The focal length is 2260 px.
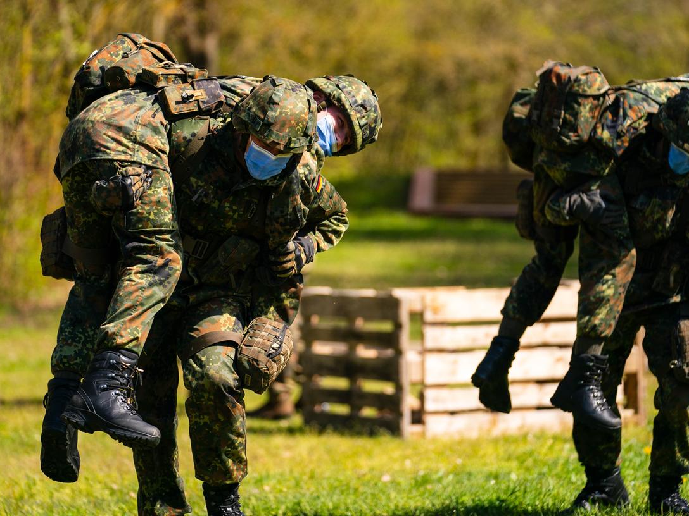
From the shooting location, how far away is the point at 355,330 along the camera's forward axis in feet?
58.0

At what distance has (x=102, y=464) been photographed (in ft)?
52.1

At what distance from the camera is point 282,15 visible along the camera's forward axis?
61.0 meters

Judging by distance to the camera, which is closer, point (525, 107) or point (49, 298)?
point (525, 107)

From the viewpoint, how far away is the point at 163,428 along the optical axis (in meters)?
10.1

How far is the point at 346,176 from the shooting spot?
64759 mm

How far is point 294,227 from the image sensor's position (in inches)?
371

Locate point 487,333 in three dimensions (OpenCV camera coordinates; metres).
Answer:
(1.09, 0.58, 17.28)

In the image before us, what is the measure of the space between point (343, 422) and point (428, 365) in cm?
121

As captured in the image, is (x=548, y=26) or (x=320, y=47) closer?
(x=320, y=47)

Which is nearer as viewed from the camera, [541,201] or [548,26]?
[541,201]

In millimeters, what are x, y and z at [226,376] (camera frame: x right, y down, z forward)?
(-479, 482, 9205)

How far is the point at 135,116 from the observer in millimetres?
8937

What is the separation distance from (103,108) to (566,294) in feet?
29.9

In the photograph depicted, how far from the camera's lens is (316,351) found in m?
18.3

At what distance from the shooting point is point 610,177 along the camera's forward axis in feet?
34.4

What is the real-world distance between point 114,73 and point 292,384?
38.3 ft

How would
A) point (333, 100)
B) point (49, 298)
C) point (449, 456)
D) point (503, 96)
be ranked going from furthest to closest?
point (503, 96)
point (49, 298)
point (449, 456)
point (333, 100)

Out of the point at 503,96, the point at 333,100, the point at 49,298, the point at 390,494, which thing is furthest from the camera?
the point at 503,96

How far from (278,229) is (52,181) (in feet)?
76.7

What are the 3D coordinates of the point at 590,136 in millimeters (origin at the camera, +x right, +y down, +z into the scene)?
(1120, -552, 10295)

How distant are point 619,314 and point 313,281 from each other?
2681 centimetres

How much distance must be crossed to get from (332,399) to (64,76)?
15.2m
